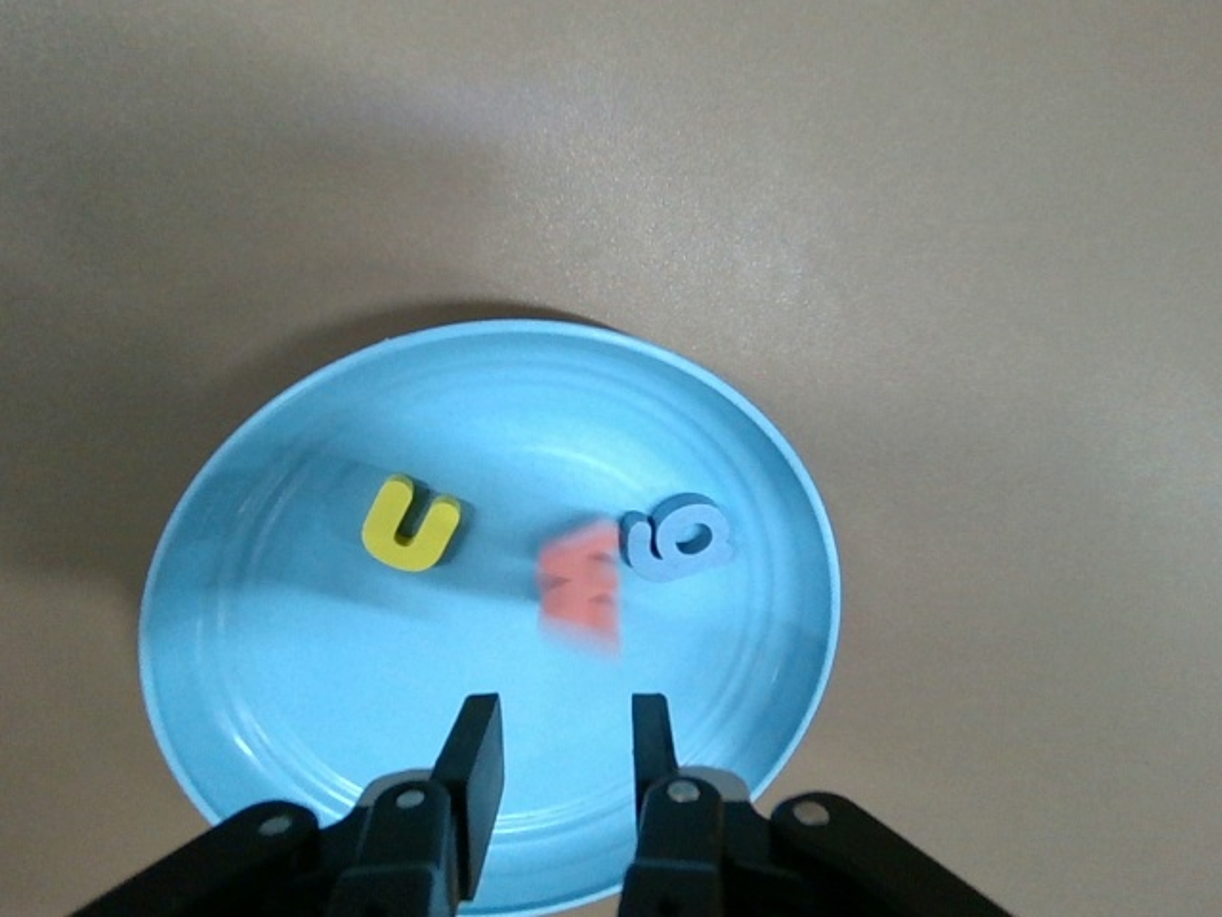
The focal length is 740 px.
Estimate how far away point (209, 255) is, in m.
0.18
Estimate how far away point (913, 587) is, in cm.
25.9
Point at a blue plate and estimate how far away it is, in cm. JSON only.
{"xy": [231, 633], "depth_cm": 20.5}
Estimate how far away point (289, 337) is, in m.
0.19
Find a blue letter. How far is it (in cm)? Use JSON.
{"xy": [676, 541], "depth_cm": 22.8}
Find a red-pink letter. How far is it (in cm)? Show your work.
Pixel: (581, 581)
Endpoints: (539, 583), (617, 583)
Span in pixels = 617 - 539 = 78 px
Physical span ≈ 2.4 cm
Depth = focal length · physical span / span in pixels = 740 · 2.4 / 78 = 22.8 cm
